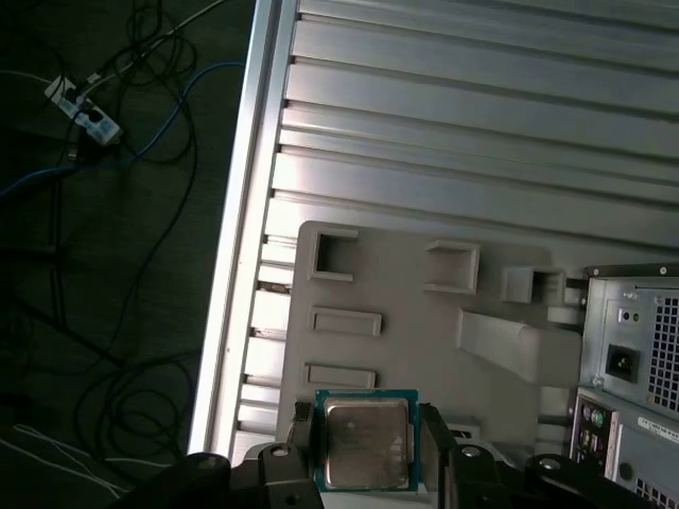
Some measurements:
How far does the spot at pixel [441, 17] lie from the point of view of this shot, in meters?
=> 0.372
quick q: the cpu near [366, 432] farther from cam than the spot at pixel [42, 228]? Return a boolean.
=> False
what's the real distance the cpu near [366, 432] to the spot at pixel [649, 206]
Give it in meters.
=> 0.364
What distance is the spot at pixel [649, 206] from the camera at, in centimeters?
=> 37.1
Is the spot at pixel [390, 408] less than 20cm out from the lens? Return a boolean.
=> True
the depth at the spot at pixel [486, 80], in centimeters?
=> 37.1
